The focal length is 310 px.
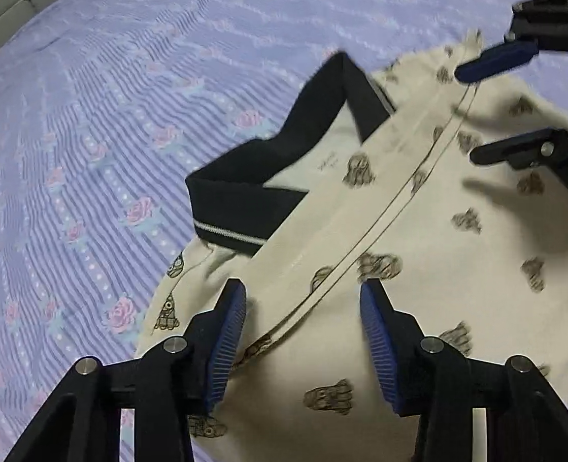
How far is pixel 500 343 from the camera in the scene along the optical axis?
0.126m

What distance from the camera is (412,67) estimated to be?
0.221 m

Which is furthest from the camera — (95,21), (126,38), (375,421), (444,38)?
(95,21)

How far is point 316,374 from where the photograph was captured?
0.420 ft

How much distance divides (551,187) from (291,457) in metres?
0.225

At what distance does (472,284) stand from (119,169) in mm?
254

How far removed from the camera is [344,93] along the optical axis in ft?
0.663

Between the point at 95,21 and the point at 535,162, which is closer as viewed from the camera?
the point at 535,162

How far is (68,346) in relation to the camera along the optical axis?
6.32 inches

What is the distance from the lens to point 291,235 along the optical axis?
15.6cm

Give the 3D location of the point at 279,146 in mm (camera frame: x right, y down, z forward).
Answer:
(-3, -54, 197)

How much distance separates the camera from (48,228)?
208 mm

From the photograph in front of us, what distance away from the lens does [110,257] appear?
0.185 metres

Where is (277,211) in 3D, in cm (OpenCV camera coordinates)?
(-0.3, -1.0, 16.4)

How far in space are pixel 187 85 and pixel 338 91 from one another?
5.61 inches

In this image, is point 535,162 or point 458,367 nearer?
point 458,367

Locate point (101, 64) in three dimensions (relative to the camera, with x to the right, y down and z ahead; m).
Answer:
(-0.262, -0.227, 0.339)

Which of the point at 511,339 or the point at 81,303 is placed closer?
the point at 511,339

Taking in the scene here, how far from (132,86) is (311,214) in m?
0.255

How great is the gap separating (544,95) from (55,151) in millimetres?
497

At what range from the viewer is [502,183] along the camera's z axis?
0.552 ft

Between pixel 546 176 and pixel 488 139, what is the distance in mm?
52

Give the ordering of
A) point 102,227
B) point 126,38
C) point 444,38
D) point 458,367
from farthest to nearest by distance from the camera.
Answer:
point 126,38
point 444,38
point 102,227
point 458,367
